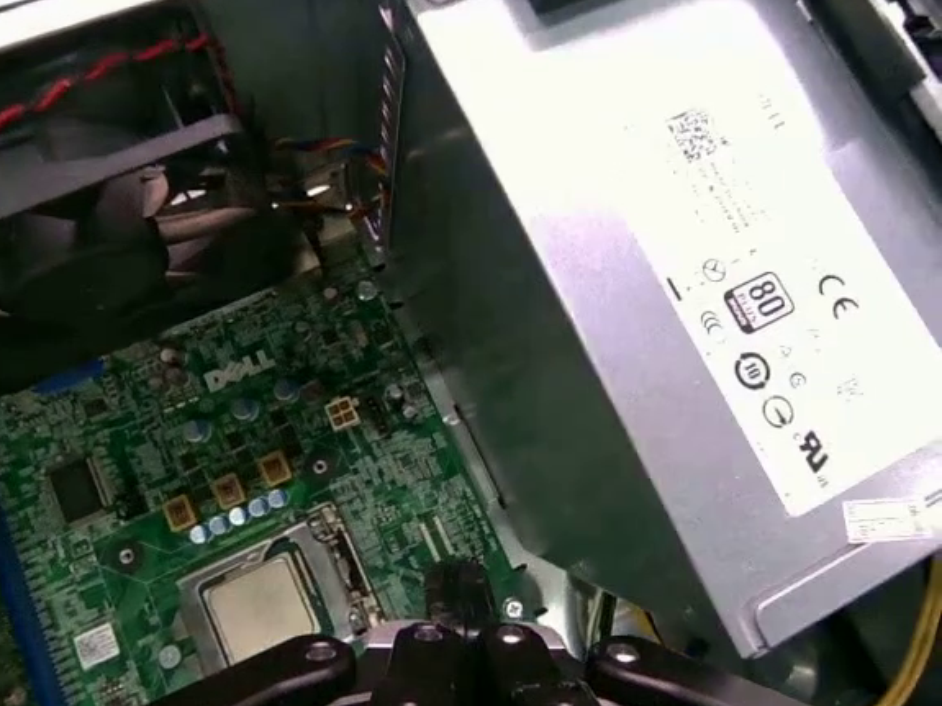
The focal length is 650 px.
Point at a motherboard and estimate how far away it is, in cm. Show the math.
Location: (241, 484)
Edges: (0, 591), (439, 416)
Span in pixels = sqrt((439 - 0)^2 + (591 - 416)^2) = 473 px
True span ≈ 15.9 cm
Depth = focal length * true span / span in pixels = 650 * 15.9 / 473 = 21.8 cm
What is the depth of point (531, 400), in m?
0.156
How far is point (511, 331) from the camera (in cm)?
14.8
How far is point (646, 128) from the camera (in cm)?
12.2
